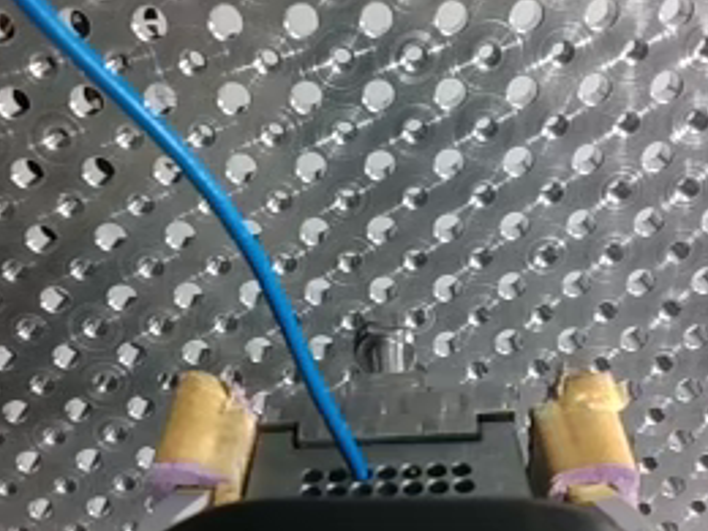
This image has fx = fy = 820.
Prompt: Let me check the distance from the spot at (134, 290) to the spot at (526, 55). Answer in metres.
Response: Approx. 0.134 m

Prompt: Does the camera see the spot at (63, 516) from a shorter distance than the spot at (682, 50)?
Response: Nope

Prompt: depth of the spot at (134, 290)
Answer in metres.
Response: Approx. 0.253 m

Prompt: From the camera, how far is the spot at (126, 254)? Answer in metres.
Response: Approx. 0.248 m

